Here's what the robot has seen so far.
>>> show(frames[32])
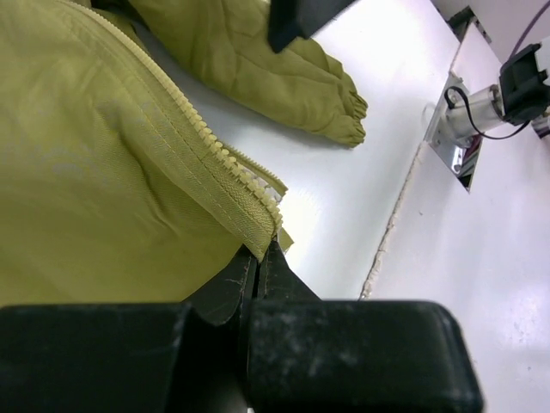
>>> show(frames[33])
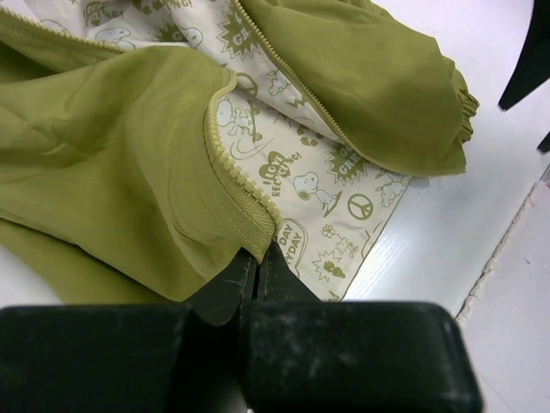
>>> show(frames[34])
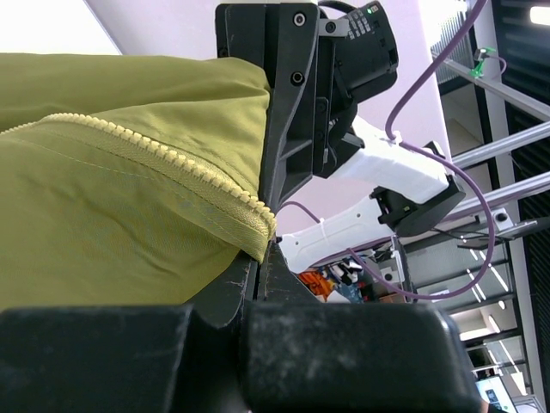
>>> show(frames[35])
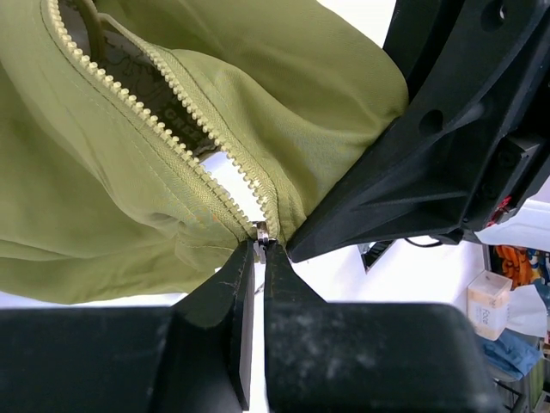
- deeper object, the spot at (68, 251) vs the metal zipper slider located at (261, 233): the spot at (68, 251)
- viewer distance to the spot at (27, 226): 260 mm
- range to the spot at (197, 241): 156 mm
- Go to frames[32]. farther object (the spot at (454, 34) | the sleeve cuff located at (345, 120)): the spot at (454, 34)
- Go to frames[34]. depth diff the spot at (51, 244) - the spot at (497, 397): -2717 mm
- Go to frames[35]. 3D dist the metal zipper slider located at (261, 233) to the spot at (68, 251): 225 mm
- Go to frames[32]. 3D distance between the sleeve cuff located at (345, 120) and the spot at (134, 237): 298 mm
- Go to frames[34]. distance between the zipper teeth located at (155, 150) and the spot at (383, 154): 319 mm
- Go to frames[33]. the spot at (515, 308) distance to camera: 405 mm
